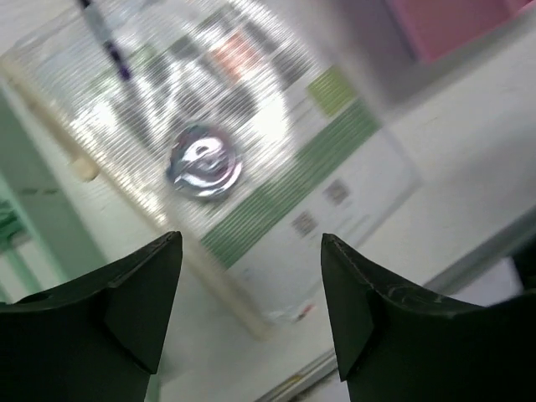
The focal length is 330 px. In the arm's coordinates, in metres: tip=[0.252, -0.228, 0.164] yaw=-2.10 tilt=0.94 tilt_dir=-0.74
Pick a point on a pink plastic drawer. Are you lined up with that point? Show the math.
Pink plastic drawer: pixel (438, 25)
Where the gripper would land, going straight down: (210, 226)
Error right in the picture: about 0.161 m
Error up in the picture: about 0.157 m
Picture right, in the arm's axes = (cos(yaw), sin(yaw)) = (cos(-2.10), sin(-2.10)) = (-0.505, -0.863)
Picture up, in the arm's axes = (-sin(yaw), cos(yaw)) = (0.863, -0.505)
Move = error right * picture right + error up * picture up = 0.161 * (-0.505, -0.863) + 0.157 * (0.863, -0.505) = (0.054, -0.218) m
New position = tip + move = (0.252, -0.228) + (0.054, -0.218) = (0.306, -0.446) m
Length of the move = sqrt(0.054^2 + (-0.218)^2) = 0.225 m
Lined up (within 0.02 m)? 0.225 >= 0.02, so no
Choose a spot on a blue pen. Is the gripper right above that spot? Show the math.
Blue pen: pixel (94, 17)
Where the gripper would land, going straight down: (210, 226)
Error right in the picture: about -0.097 m
Error up in the picture: about 0.170 m
Picture right, in the arm's axes = (cos(yaw), sin(yaw)) = (cos(-2.10), sin(-2.10)) = (-0.505, -0.863)
Picture up, in the arm's axes = (-sin(yaw), cos(yaw)) = (0.863, -0.505)
Move = error right * picture right + error up * picture up = -0.097 * (-0.505, -0.863) + 0.170 * (0.863, -0.505) = (0.196, -0.002) m
New position = tip + move = (0.252, -0.228) + (0.196, -0.002) = (0.448, -0.230) m
Length of the move = sqrt(0.196^2 + (-0.002)^2) = 0.196 m
Lined up (within 0.02 m)? 0.196 >= 0.02, so no
